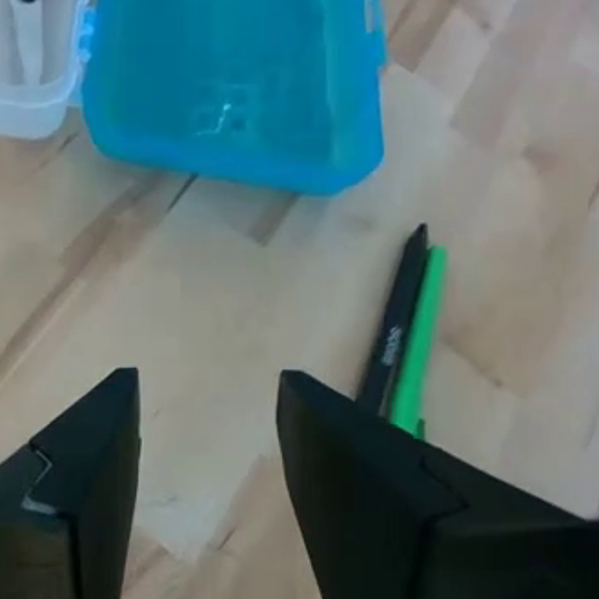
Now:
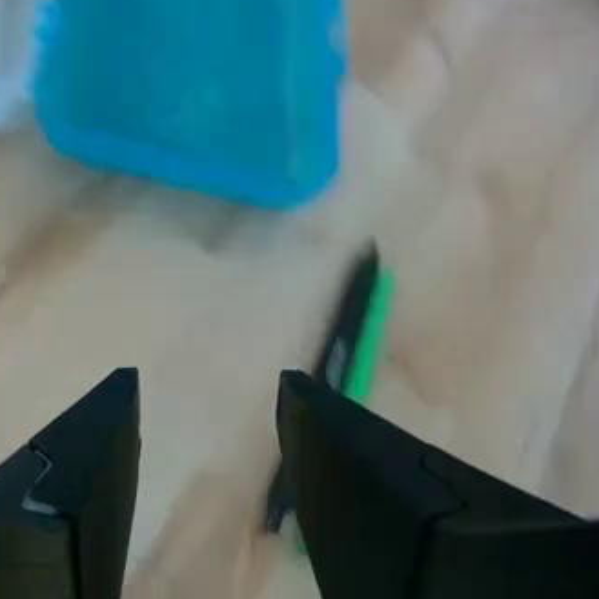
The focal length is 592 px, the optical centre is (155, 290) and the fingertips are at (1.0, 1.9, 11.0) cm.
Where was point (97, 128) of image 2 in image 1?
[141, 130]
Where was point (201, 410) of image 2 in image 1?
[255, 400]
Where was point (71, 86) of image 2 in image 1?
[115, 88]
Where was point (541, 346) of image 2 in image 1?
out of view
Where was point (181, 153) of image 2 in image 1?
[225, 146]
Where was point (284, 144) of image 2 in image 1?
[325, 133]
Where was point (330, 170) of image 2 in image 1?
[374, 153]
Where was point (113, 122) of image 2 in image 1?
[157, 121]
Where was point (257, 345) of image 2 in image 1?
[307, 334]
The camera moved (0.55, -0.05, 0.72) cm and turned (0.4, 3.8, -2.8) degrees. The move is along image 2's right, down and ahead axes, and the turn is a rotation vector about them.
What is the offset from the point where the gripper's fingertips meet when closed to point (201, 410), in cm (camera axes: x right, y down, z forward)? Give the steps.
In image 1: (255, 400)
Lens distortion: small
With the camera's turn undone = (255, 400) rotated by (-0.4, -3.8, 2.8) degrees = (210, 407)
Parallax in x = 210 − 201 = 9 px, too small to triangulate
Estimated depth ≈ 23.5 cm
Right of the camera = (x − centre x) × depth ÷ focal length = (201 − 155) × 23.5 ÷ 592 = 1.8 cm
Down from the camera = (y − centre y) × depth ÷ focal length = (410 − 290) × 23.5 ÷ 592 = 4.8 cm
Offset = (right, down, depth) − fingertips = (1.8, 4.8, 23.5) − (1.0, 1.9, 11.0) = (0.8, 2.9, 12.5) cm
Would closing now pinch that exact spot? no
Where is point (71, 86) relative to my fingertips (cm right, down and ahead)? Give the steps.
In image 1: (115, 88)
Lens distortion: small
With the camera's turn undone = (115, 88) rotated by (-0.4, -3.8, 2.8) degrees = (85, 89)
Parallax in x = 85 − 71 = 14 px
Pixels from centre = 85 − 155 = -70 px
Depth = (focal length × move right − pixels from centre × move ahead) ÷ parallax = (592 × 0.55 − (-70) × 0.72) ÷ 14 = (325.6 − (-50.4)) ÷ 14 = 376 ÷ 14 = 26.9 cm
Right of the camera = (x − centre x) × depth ÷ focal length = (71 − 155) × 26.9 ÷ 592 = -3.8 cm
Down from the camera = (y − centre y) × depth ÷ focal length = (86 − 290) × 26.9 ÷ 592 = -9.3 cm
Offset = (right, down, depth) − fingertips = (-3.8, -9.3, 26.9) − (1.0, 1.9, 11.0) = (-4.8, -11.2, 15.9) cm
Would closing now pinch that exact spot? no
